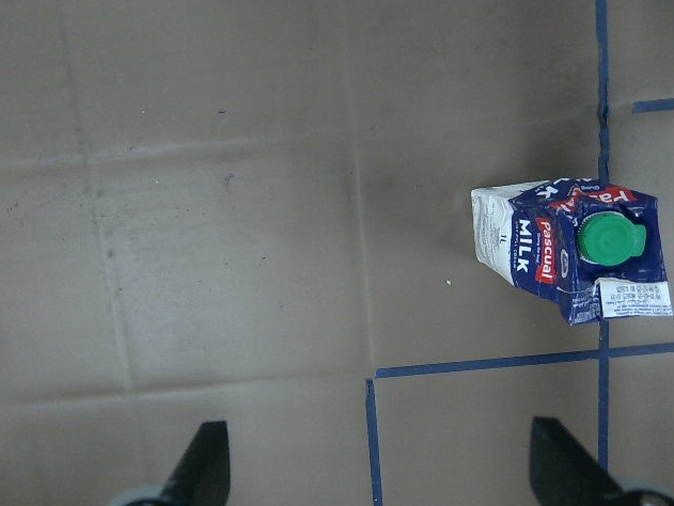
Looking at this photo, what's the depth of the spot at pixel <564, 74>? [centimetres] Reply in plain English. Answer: Seen from the camera, the spot at pixel <564, 74> lies at a depth of 45.2 cm.
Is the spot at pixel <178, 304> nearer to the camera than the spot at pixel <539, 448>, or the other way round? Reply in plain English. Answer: Out of the spot at pixel <539, 448> and the spot at pixel <178, 304>, closest to the camera is the spot at pixel <539, 448>.
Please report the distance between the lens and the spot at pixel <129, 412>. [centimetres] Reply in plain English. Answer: From the viewpoint of this photo, the spot at pixel <129, 412> is 51.2 cm away.
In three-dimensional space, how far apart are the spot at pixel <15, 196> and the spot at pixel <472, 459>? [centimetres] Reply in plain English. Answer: distance from the spot at pixel <15, 196> to the spot at pixel <472, 459> is roughly 52.7 cm
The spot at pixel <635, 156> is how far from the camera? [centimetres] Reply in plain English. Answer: From the viewpoint of this photo, the spot at pixel <635, 156> is 46.4 cm away.
